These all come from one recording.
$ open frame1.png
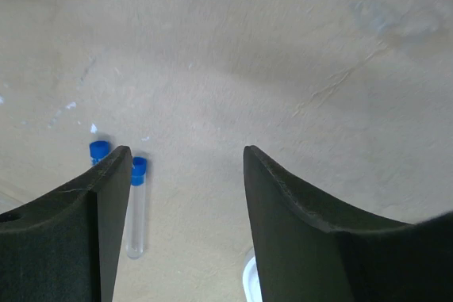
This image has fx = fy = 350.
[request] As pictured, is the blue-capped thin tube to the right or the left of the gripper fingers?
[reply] Left
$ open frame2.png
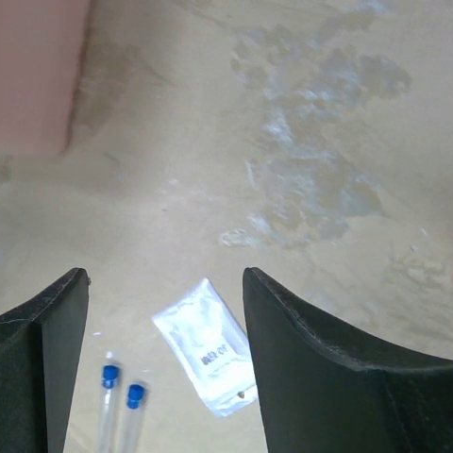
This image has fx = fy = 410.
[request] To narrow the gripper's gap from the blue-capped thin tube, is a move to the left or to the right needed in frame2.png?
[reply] Left
